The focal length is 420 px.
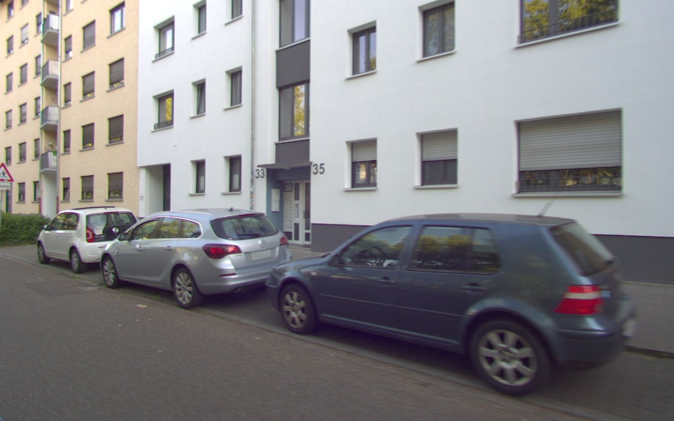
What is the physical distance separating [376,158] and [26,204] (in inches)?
1090

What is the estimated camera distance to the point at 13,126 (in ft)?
97.0

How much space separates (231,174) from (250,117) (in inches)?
89.3

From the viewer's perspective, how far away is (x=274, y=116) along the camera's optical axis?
13.6 meters

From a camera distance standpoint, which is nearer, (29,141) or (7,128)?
(29,141)

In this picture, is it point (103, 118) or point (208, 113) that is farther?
point (103, 118)

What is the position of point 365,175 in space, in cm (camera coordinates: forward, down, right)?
(1135, -94, 77)

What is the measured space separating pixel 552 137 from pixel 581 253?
5.86m

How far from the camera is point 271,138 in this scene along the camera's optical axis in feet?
44.0

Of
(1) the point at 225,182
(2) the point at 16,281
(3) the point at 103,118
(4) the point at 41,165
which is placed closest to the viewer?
(2) the point at 16,281

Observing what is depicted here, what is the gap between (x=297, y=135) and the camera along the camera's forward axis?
13056 millimetres

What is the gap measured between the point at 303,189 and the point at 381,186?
136 inches

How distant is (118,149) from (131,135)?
142 cm

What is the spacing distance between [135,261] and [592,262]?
6666 millimetres

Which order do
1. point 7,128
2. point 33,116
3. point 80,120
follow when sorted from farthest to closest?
point 7,128 → point 33,116 → point 80,120

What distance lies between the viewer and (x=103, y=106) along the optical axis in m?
20.8

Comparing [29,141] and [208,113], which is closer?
[208,113]

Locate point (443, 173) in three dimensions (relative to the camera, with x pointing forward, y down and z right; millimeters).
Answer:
(10059, -851, 2497)

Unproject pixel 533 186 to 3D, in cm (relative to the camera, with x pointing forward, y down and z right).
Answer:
(885, -48, 401)

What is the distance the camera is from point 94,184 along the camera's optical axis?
21406 millimetres

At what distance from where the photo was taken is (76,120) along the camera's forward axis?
22817 millimetres

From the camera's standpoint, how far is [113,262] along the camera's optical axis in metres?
7.78

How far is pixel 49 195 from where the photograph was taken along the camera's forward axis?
85.7ft
